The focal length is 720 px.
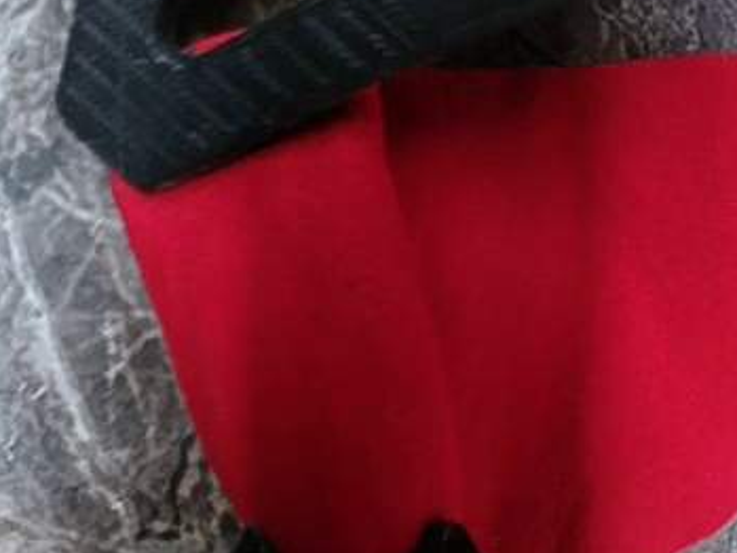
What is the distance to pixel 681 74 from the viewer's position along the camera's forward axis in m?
0.113

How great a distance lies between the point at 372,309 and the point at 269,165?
2.1 cm

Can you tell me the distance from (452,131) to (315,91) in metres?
0.039

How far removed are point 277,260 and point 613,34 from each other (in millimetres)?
70

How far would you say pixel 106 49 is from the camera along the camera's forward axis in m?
0.067

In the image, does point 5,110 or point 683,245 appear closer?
point 5,110

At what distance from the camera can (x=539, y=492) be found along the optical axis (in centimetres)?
10.5

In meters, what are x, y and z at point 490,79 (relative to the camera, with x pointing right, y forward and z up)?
(0.018, 0.103, 0.029)

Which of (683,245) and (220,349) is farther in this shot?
(683,245)

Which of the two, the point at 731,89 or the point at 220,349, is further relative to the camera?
the point at 731,89

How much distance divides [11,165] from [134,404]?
0.111 ft

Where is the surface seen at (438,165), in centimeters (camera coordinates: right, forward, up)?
(1.0, 10.1, 1.6)

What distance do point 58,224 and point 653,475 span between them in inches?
3.91

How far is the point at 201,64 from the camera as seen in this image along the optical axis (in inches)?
2.63

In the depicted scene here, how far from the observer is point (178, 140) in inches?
2.78

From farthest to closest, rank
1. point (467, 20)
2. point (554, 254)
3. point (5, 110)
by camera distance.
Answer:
point (554, 254)
point (5, 110)
point (467, 20)

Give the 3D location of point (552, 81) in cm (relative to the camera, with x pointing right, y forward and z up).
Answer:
(2.8, 10.7, 3.0)

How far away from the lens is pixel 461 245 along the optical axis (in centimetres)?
10.1

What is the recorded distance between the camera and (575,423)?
107mm

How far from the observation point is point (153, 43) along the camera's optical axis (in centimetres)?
6.6

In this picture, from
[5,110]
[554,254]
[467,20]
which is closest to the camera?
[467,20]

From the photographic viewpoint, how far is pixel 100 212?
0.085 metres
